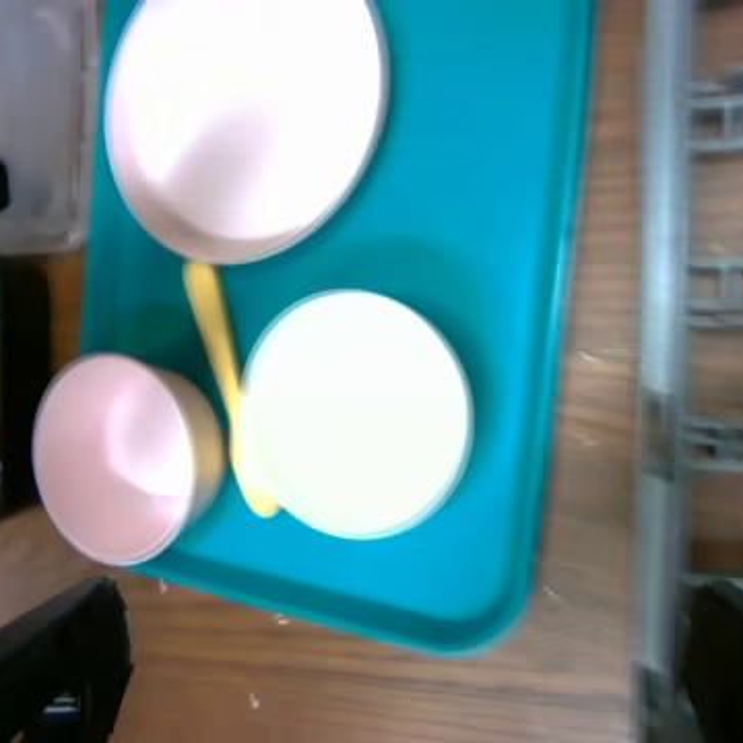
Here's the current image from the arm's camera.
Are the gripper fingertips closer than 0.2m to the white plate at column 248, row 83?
no
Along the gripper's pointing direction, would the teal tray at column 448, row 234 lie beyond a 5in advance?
yes
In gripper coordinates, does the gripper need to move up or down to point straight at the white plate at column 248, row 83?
up
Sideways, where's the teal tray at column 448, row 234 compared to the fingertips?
2.1cm to the right
